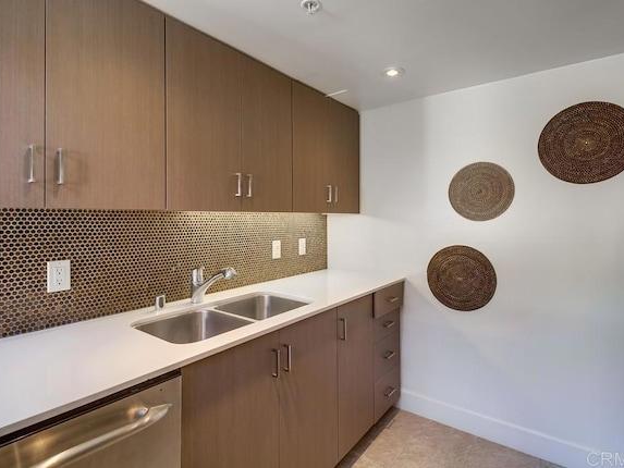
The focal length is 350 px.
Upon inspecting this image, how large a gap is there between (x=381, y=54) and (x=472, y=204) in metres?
1.10

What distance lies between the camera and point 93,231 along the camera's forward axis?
4.94 ft

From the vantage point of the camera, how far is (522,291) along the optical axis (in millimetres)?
2133

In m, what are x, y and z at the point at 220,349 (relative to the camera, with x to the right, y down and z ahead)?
(-0.32, 0.40, 1.20)

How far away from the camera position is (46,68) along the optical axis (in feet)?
3.68

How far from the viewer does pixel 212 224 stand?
2027 mm

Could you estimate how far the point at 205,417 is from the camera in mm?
1176

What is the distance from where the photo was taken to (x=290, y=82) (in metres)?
2.07

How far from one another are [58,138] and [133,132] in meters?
0.26

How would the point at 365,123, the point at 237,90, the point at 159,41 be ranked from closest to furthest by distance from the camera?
the point at 159,41 < the point at 237,90 < the point at 365,123

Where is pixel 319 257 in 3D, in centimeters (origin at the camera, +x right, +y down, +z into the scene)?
(6, 20, 292)

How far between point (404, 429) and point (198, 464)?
163cm

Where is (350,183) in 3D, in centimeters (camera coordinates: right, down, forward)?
(29, -39, 267)

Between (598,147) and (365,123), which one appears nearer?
(598,147)

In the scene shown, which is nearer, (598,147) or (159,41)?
(159,41)

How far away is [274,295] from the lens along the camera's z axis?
2.04 meters

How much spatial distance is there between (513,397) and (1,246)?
107 inches

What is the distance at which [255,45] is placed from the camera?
1707 millimetres

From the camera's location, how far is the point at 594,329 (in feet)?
6.34

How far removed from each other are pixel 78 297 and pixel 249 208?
2.81ft

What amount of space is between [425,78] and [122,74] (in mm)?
1687

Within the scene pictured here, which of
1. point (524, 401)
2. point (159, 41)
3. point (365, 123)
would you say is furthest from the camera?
point (365, 123)

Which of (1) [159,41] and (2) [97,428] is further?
(1) [159,41]
